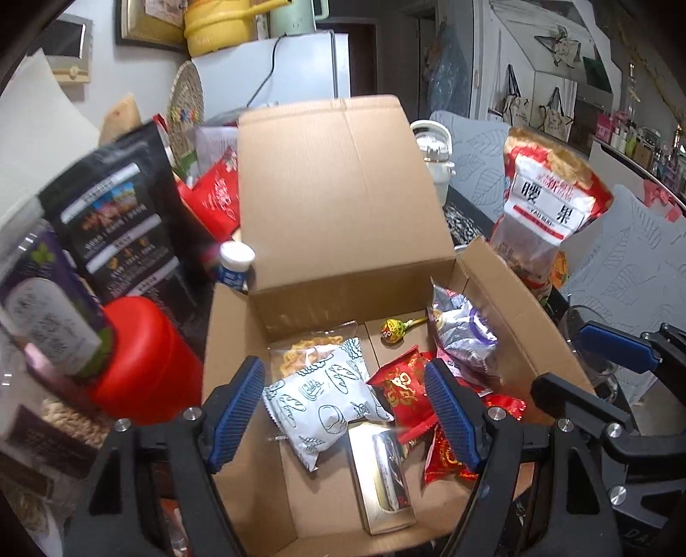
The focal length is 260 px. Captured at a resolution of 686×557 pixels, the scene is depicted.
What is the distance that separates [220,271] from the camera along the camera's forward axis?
9.01 inches

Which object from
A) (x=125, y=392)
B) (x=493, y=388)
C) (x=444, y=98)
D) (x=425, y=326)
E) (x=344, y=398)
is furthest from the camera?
(x=444, y=98)

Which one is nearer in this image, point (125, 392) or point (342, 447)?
point (125, 392)

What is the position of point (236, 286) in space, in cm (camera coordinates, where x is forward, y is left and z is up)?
(23.6, 10.0, 0.3)

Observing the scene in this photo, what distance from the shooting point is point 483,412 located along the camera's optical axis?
0.238 feet

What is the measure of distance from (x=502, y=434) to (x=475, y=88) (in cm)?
201.4

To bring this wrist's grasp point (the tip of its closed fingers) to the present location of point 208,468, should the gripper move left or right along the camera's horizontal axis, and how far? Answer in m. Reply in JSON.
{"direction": "left", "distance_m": 0.038}

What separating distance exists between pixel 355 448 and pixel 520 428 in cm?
15.6

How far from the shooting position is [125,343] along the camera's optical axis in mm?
132

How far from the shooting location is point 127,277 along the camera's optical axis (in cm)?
18.3

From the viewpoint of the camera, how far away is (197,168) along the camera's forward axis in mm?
393

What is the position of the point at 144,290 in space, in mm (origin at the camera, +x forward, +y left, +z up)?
(200, 189, -1)

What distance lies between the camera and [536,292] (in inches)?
11.87

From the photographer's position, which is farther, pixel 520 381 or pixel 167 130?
pixel 167 130

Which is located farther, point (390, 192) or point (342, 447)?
point (390, 192)

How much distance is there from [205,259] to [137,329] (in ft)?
0.40

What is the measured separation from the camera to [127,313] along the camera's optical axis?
0.15m

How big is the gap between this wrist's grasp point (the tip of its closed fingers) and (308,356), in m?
0.14

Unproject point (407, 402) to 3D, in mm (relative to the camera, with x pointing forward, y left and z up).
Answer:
(185, -51, -87)

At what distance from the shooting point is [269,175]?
269 millimetres

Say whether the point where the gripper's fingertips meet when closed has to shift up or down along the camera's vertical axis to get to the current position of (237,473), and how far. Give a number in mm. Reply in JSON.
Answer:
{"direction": "down", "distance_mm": 80}

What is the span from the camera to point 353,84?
2722mm

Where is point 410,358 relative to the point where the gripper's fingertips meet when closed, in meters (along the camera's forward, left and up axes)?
(0.074, -0.056, -0.021)

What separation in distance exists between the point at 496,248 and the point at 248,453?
37.8cm

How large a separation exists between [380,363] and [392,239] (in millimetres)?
136

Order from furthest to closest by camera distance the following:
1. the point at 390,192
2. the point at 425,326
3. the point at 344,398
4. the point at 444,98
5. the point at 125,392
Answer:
1. the point at 444,98
2. the point at 425,326
3. the point at 390,192
4. the point at 344,398
5. the point at 125,392

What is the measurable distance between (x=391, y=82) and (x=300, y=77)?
2.78m
